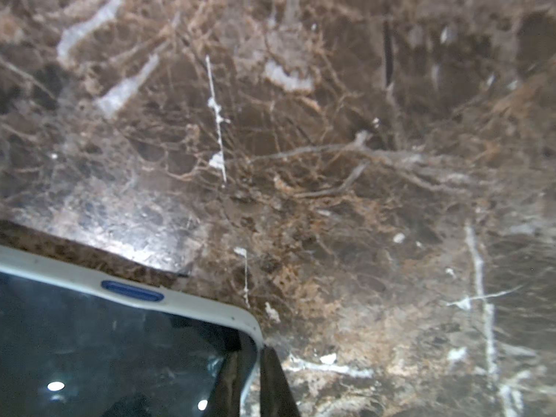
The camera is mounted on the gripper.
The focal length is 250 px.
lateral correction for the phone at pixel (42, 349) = left
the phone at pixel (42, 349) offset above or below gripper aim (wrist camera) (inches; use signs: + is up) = +0.4
